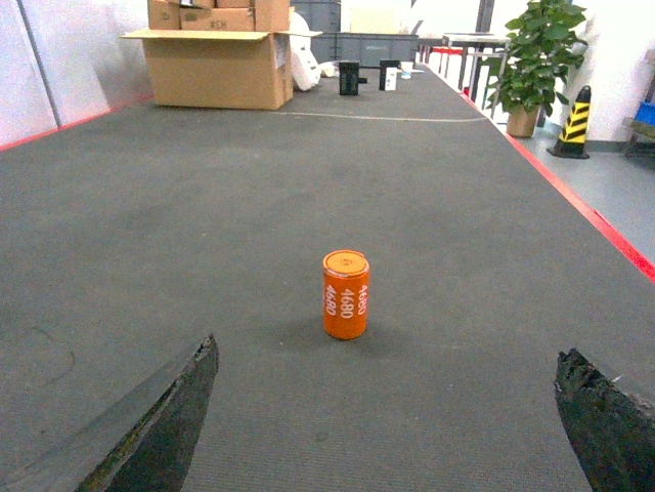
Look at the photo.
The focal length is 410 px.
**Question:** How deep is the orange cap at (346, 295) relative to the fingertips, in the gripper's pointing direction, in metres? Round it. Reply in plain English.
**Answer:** About 0.24 m along the axis.

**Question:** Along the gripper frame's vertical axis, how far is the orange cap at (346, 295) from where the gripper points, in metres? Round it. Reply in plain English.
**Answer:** Move 0.16 m down.

